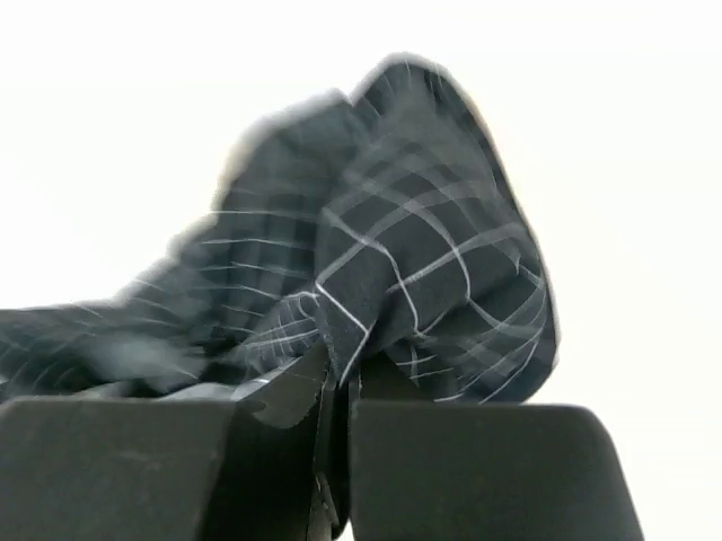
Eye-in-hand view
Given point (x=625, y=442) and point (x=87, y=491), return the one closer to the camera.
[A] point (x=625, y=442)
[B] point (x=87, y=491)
[B]
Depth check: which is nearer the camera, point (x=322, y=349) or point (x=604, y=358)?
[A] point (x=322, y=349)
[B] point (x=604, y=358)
[A]
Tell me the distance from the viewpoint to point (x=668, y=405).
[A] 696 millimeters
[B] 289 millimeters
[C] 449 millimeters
[B]
